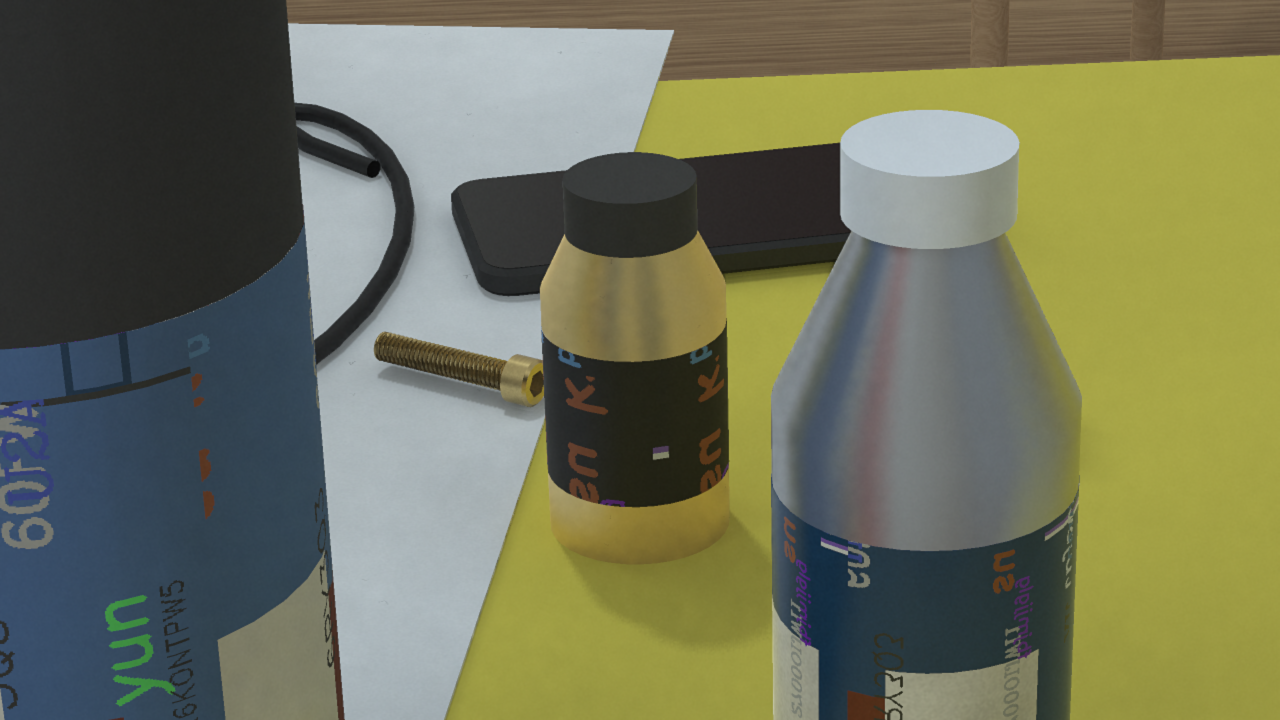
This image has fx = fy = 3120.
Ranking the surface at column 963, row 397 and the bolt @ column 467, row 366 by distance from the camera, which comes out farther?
bolt @ column 467, row 366
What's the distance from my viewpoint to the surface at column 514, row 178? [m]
0.901
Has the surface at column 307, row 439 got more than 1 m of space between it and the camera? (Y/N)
N.
